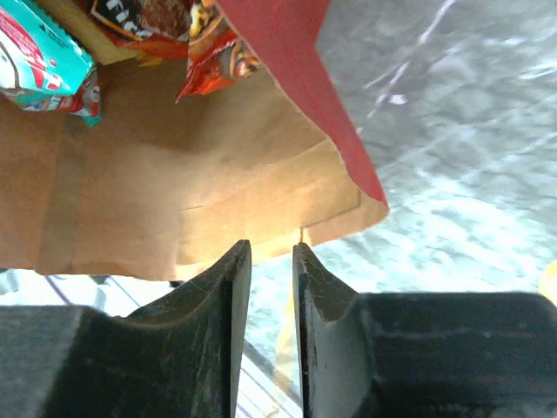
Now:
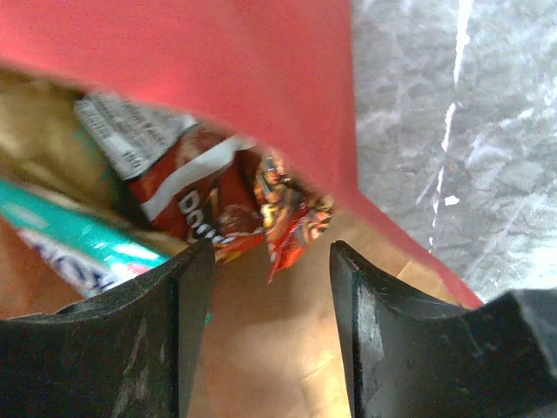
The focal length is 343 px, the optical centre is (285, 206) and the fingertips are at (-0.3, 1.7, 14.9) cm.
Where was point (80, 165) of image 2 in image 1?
out of view
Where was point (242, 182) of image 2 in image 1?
out of view
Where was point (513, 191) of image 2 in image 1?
[454, 114]
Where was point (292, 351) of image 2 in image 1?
[182, 182]
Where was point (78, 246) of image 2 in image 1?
out of view
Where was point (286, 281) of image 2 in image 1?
[201, 114]
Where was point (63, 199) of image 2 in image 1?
out of view
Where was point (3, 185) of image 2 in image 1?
out of view
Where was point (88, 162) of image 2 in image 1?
out of view
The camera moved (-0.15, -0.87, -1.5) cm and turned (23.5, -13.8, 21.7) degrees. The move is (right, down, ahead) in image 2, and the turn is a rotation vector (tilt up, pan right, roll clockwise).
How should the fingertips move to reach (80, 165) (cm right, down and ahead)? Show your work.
In image 1: out of view, so can't triangulate
Estimated depth ≈ 18.4 cm
Right of the camera = (x - centre x) · depth / focal length = (80 - 285) · 18.4 / 343 = -11.0 cm
Down from the camera = (y - centre y) · depth / focal length = (165 - 206) · 18.4 / 343 = -2.2 cm
From the fingertips = (right, down, depth) - fingertips = (-11.0, -2.2, 18.4) - (-0.3, 1.7, 14.9) = (-10.7, -3.9, 3.5) cm
Is that point where the fingertips would close? no
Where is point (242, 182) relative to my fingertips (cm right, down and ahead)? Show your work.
In image 1: out of view, so can't triangulate
Estimated depth ≈ 20.9 cm
Right of the camera = (x - centre x) · depth / focal length = (242 - 285) · 20.9 / 343 = -2.6 cm
Down from the camera = (y - centre y) · depth / focal length = (182 - 206) · 20.9 / 343 = -1.5 cm
From the fingertips = (right, down, depth) - fingertips = (-2.6, -1.5, 20.9) - (-0.3, 1.7, 14.9) = (-2.3, -3.2, 6.0) cm
Is that point where the fingertips would close? no
